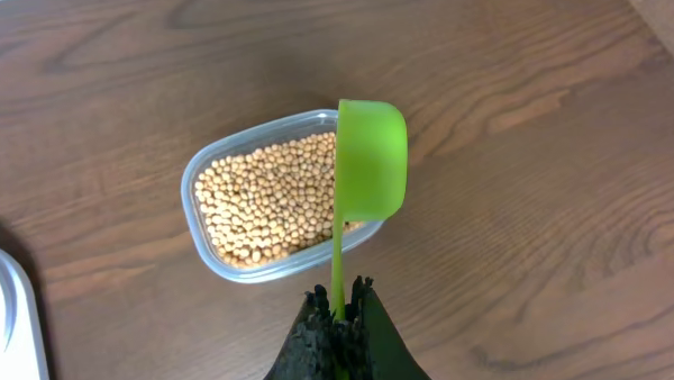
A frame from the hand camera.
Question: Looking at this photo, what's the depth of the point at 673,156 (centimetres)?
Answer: 41.5 centimetres

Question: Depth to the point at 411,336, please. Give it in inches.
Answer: 13.1 inches

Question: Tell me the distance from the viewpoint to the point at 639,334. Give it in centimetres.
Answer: 35.2 centimetres

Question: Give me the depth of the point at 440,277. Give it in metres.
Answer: 0.351 metres

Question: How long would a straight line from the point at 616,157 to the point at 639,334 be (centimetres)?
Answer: 18.4 centimetres

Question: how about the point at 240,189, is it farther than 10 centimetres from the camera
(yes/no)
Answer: Yes

